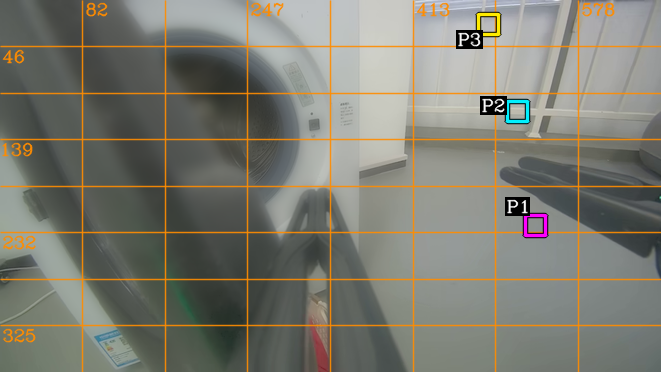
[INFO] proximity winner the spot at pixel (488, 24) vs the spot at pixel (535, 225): the spot at pixel (535, 225)
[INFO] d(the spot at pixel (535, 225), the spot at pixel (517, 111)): 1047 millimetres
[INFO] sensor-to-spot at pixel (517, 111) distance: 1616 millimetres
